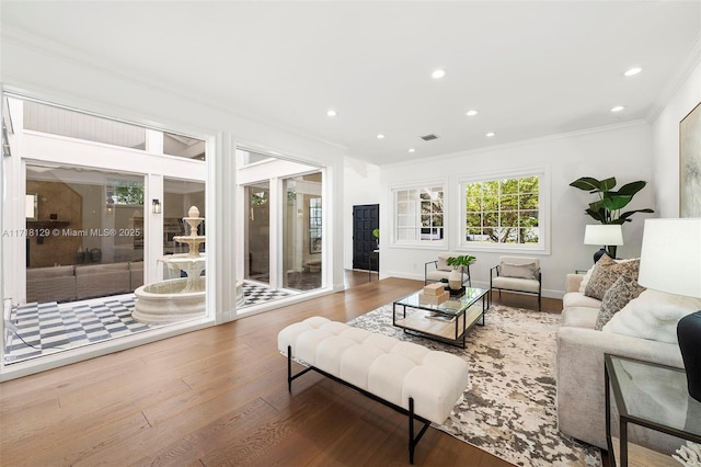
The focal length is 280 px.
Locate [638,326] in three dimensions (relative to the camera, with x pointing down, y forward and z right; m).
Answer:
(0.49, 1.48, 1.52)

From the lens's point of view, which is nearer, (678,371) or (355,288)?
(678,371)

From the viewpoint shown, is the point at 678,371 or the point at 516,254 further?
the point at 516,254

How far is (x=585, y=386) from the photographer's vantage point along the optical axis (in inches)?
60.2

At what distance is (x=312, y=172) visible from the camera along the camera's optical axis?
551 cm

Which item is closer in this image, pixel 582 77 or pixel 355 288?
pixel 582 77

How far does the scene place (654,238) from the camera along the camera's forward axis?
3.99 ft

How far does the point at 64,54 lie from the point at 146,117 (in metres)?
0.71

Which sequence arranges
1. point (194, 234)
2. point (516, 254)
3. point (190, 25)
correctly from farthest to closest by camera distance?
point (516, 254)
point (194, 234)
point (190, 25)

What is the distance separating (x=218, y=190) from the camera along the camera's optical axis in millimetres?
3549

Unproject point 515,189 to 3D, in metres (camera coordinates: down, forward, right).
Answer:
(-0.84, 5.31, 3.12)

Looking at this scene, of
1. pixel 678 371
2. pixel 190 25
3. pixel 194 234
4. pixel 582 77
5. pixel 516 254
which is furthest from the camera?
pixel 516 254

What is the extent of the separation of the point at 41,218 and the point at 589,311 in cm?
534

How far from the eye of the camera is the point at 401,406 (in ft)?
5.03

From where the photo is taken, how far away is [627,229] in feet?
13.9

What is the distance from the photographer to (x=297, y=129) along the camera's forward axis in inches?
174

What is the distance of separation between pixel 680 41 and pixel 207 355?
16.4 feet

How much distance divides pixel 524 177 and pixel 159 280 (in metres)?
6.27

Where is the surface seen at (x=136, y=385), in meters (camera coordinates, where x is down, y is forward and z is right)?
(1.20, 2.21, -1.69)

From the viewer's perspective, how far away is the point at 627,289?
1.91 metres

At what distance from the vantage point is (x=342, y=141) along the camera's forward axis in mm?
5125

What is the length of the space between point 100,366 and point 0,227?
4.54 ft

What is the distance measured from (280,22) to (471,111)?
2.69 metres
